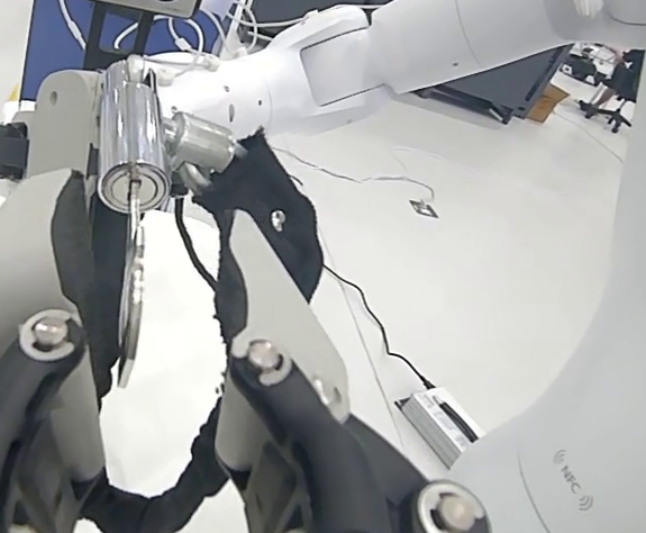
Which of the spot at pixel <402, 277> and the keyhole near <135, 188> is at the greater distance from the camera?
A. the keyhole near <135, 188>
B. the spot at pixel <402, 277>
B. the spot at pixel <402, 277>

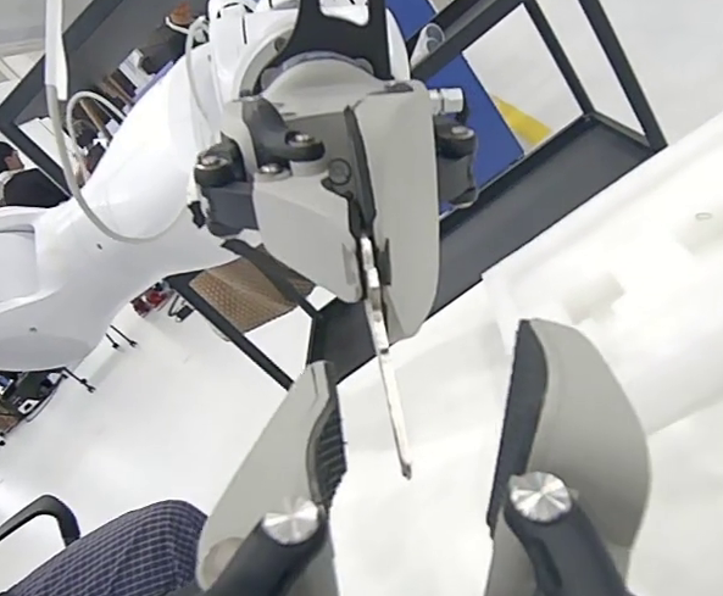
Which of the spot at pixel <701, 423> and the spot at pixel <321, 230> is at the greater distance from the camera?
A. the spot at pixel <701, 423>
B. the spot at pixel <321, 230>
A. the spot at pixel <701, 423>

